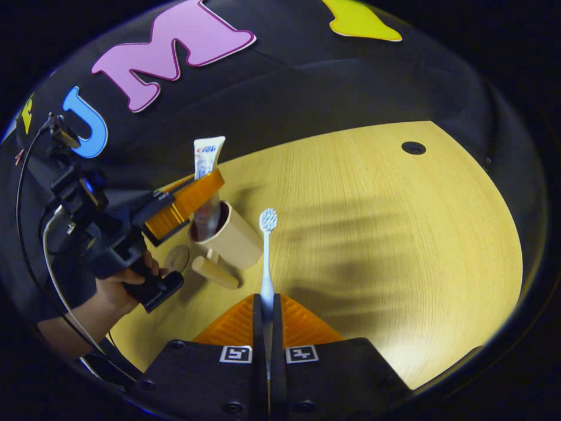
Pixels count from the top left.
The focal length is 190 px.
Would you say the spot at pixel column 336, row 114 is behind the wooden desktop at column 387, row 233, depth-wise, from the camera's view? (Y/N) Y
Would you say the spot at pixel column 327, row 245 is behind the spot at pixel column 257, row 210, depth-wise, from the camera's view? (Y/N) N
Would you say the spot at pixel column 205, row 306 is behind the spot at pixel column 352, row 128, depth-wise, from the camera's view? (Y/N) N
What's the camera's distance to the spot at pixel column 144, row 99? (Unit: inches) 11.2 inches
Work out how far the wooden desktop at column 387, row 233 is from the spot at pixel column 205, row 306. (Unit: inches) 12.1 inches
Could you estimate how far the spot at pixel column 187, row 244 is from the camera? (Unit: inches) 15.2 inches
